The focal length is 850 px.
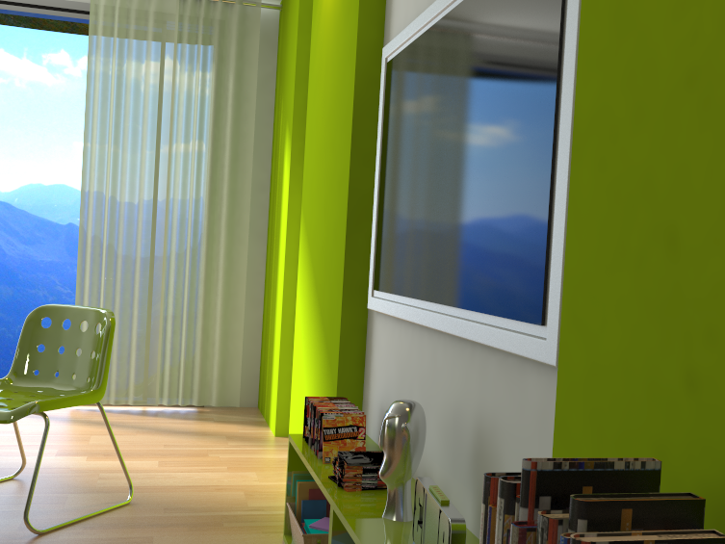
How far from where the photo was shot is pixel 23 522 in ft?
10.2

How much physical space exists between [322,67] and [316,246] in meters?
0.81

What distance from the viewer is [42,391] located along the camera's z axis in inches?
136

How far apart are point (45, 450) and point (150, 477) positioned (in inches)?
28.2

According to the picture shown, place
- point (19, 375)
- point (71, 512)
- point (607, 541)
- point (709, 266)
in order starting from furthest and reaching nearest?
point (19, 375)
point (71, 512)
point (709, 266)
point (607, 541)

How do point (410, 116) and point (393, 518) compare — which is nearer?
point (393, 518)

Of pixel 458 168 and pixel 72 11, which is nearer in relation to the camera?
pixel 458 168

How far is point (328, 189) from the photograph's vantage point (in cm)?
355

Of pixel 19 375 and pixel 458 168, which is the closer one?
pixel 458 168

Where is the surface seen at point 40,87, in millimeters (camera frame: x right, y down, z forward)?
(-4116, -2367, 11088)

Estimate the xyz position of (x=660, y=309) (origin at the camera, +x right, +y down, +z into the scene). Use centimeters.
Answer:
(40, 5, 114)

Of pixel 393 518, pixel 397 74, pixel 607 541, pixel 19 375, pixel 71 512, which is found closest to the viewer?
pixel 607 541

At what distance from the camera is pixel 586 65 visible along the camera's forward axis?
4.53 ft

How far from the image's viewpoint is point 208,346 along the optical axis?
542 centimetres

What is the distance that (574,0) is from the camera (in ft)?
5.23

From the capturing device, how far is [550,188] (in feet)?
5.42

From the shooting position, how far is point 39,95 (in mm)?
11090

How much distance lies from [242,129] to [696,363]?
463 centimetres

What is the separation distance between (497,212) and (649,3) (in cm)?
75

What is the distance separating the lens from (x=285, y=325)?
4742mm

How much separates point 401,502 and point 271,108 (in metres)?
3.90

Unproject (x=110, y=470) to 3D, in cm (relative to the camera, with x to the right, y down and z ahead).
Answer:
(-113, 89, 387)

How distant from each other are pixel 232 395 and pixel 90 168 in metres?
1.64
